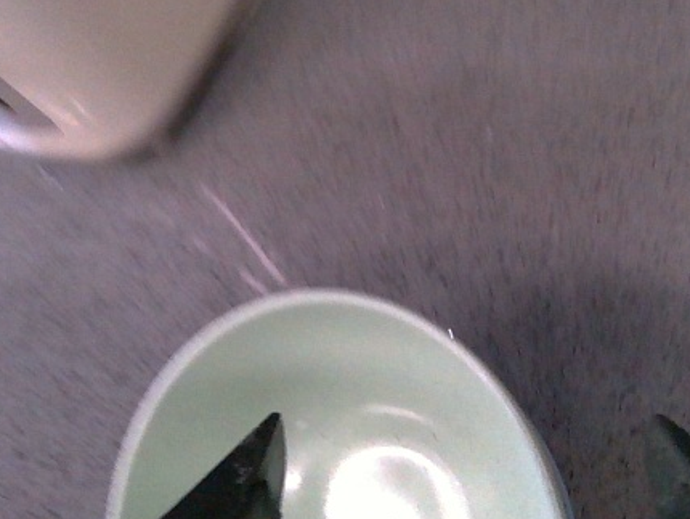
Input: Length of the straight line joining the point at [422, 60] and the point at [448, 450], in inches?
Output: 8.5 inches.
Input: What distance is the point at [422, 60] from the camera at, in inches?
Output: 13.4 inches.
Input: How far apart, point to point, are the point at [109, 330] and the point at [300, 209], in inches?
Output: 4.5 inches.
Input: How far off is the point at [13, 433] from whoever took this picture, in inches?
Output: 12.8 inches.
